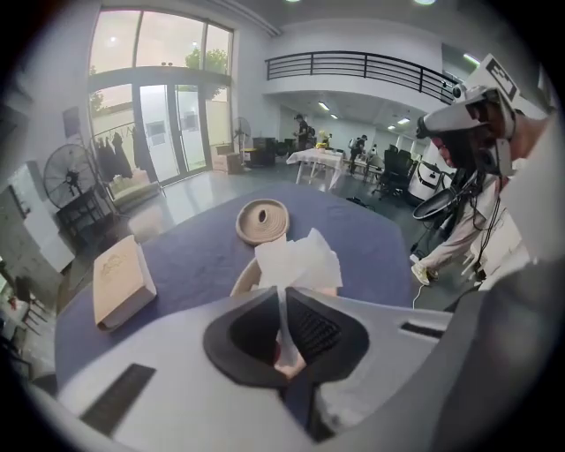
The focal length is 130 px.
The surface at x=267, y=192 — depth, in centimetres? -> About 60.8 cm.
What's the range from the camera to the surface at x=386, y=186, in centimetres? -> About 243.8 cm.
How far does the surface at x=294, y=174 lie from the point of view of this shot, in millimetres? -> About 3505 mm.
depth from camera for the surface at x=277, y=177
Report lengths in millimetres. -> About 3188 mm.
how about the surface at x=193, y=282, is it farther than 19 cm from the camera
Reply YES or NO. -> YES.
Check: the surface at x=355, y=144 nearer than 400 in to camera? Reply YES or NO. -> YES.
